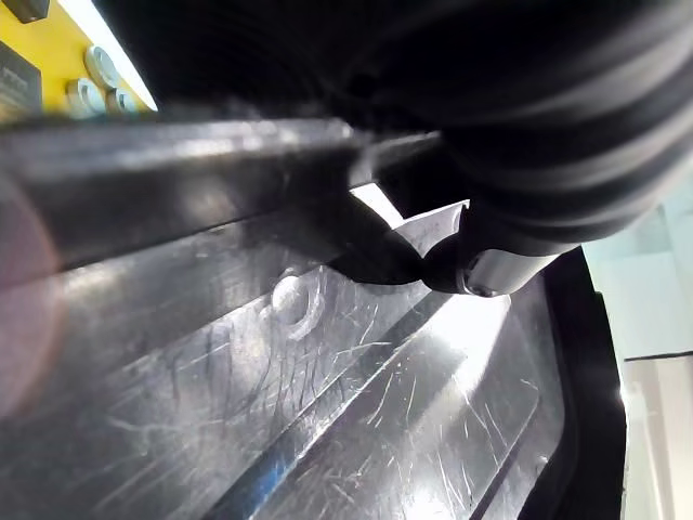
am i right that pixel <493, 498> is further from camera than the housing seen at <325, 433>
yep
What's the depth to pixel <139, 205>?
Around 6.0 centimetres.
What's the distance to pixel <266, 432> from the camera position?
That's 7.6 centimetres.
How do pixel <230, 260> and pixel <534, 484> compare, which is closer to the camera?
Closer: pixel <230, 260>
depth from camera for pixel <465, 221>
Roughly 7.7 centimetres.
